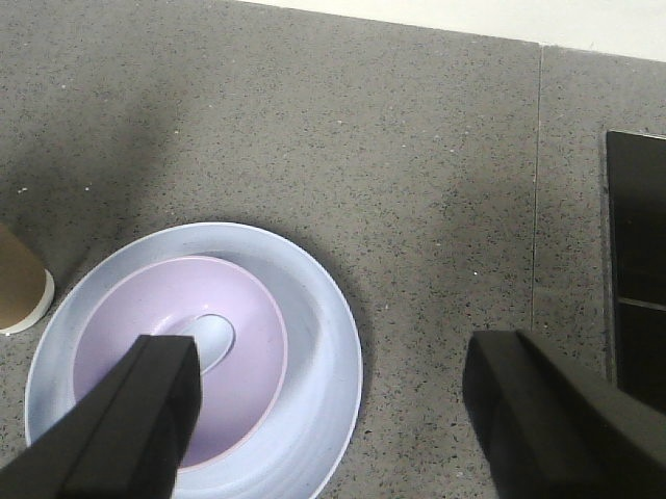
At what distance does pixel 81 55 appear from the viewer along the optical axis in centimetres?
52.7

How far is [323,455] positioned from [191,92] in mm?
355

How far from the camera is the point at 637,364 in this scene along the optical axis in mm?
381

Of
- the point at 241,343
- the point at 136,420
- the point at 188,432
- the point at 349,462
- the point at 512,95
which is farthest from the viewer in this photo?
the point at 512,95

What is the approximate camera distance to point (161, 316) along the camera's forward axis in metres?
0.381

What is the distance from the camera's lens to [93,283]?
38.5 centimetres

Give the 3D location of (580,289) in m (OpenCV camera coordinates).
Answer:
(0.196, 0.045, 0.413)

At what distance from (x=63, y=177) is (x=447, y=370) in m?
0.364

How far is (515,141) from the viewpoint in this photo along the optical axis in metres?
0.480

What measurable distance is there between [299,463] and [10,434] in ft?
0.666

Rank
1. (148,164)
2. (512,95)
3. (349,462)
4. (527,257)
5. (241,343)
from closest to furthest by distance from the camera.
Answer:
1. (349,462)
2. (241,343)
3. (527,257)
4. (148,164)
5. (512,95)

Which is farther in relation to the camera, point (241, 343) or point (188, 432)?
point (241, 343)

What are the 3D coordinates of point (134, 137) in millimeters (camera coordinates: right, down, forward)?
(-184, -89, 478)

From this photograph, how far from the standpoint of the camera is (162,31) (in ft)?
1.790

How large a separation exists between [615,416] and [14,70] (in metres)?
0.599

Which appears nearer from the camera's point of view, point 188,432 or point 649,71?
point 188,432

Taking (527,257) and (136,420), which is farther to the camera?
(527,257)

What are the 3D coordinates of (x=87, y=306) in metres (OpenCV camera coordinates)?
(-0.182, 0.054, 0.384)

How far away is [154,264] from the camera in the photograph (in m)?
0.353

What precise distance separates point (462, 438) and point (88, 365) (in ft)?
0.834

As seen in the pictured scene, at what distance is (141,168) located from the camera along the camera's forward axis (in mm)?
462

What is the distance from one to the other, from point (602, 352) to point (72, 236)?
1.405 feet

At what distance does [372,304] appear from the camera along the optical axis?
15.85 inches
